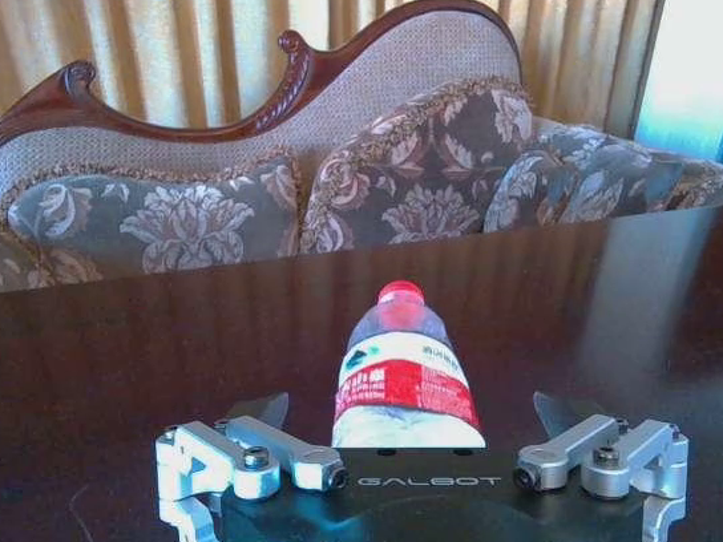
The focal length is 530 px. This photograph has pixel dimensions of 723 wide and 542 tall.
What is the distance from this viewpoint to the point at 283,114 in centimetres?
159.7

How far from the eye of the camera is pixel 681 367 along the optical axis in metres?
0.35

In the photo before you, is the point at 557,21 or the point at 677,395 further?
the point at 557,21

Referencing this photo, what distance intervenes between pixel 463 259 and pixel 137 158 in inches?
48.47

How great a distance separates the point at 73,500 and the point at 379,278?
280mm

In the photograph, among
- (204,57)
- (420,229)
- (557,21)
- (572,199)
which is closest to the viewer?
(572,199)

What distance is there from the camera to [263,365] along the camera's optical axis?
34.9cm

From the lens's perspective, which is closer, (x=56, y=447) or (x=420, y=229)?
(x=56, y=447)

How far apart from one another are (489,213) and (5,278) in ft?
3.94

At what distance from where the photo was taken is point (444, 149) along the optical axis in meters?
1.49

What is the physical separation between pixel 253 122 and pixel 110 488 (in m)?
1.45

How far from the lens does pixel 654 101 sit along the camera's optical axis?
212.7cm

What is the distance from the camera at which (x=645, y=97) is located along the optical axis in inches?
85.50

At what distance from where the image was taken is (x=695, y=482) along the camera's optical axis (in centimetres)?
25.4

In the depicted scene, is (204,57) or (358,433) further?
(204,57)

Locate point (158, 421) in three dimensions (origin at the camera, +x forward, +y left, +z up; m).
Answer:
(0.301, 0.115, -0.086)

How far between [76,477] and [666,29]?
97.37 inches

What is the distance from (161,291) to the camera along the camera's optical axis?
439mm

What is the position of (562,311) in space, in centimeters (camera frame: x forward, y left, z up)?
(41.2, -16.2, -3.3)

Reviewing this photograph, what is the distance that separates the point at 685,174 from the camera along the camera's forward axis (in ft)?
3.83

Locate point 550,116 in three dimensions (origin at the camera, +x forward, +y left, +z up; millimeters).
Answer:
(2501, -918, 750)

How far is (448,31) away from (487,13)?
160mm

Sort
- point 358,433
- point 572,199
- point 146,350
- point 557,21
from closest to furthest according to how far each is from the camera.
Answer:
1. point 358,433
2. point 146,350
3. point 572,199
4. point 557,21
